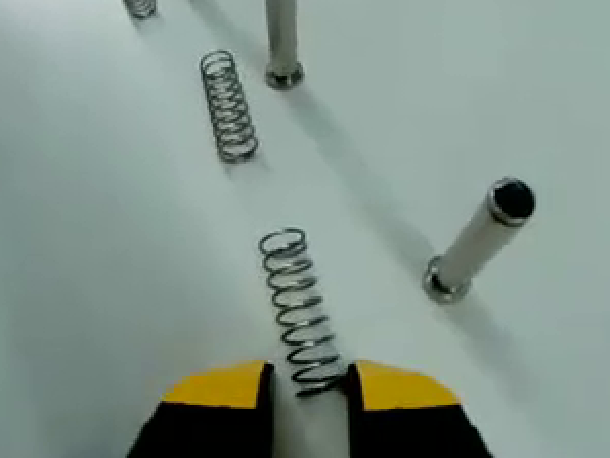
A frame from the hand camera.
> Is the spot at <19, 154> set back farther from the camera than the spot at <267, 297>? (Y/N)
Y
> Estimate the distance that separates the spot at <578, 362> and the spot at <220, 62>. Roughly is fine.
~196 millimeters
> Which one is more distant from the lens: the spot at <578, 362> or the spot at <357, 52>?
the spot at <357, 52>
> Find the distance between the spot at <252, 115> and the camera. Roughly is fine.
~173 millimeters
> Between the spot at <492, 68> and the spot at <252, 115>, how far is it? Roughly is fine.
~118 millimeters
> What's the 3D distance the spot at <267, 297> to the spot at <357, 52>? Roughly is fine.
~122 millimeters
